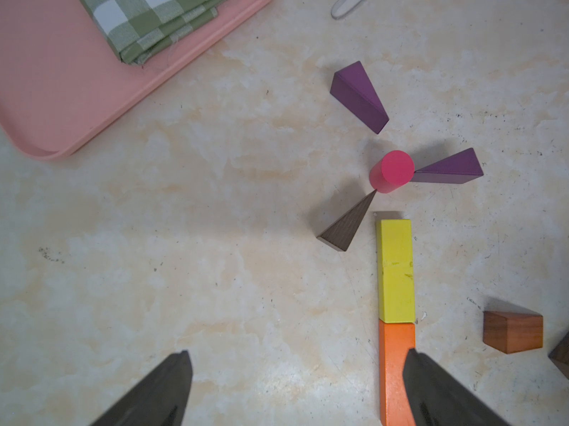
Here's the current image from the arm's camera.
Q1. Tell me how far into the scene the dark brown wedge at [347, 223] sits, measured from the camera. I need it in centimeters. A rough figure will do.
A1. Estimated at 21 cm.

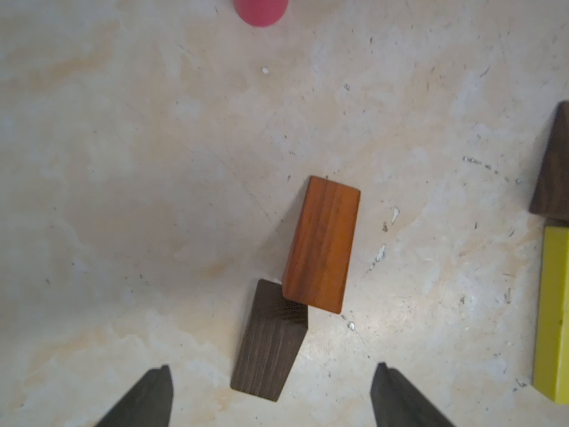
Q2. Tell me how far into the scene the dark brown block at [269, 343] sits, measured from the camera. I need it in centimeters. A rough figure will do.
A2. Estimated at 14 cm.

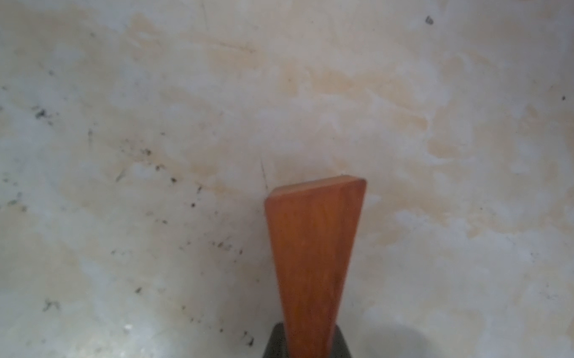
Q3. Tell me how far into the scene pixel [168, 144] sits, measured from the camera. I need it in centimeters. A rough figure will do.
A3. Estimated at 9 cm.

